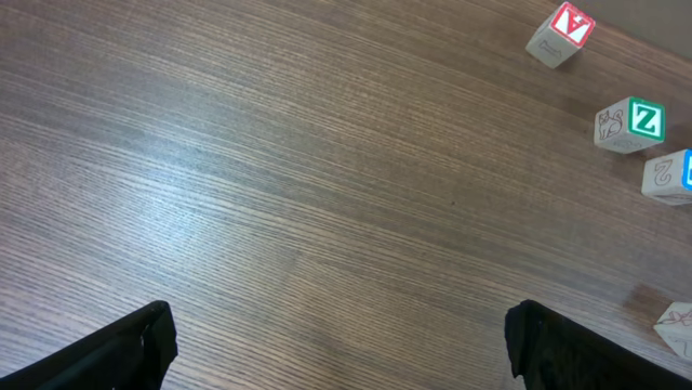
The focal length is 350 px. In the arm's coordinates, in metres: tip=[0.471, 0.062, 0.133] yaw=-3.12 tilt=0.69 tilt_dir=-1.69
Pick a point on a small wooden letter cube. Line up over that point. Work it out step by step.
Small wooden letter cube: at (666, 184)
Where the gripper would land: (320, 293)
Offset right in the image ≈ 0.257 m
Offset up in the image ≈ 0.080 m
Image right, in the arm's axes = (cos(yaw), sin(yaw)) = (cos(-3.12), sin(-3.12)) = (-1.000, -0.022)
Image up, in the arm's axes = (-sin(yaw), cos(yaw)) = (0.022, -1.000)
Move = offset right · image right + offset up · image up = 0.257 · (-1.000, -0.022) + 0.080 · (0.022, -1.000) = (-0.255, -0.086) m
Target = tip + move = (0.471, 0.062) + (-0.255, -0.086) = (0.216, -0.024) m
Distance to move = √((-0.255)² + (-0.086)²) = 0.269 m
Lined up to begin with (within 0.02 m)? 0.269 ≥ 0.02, so no
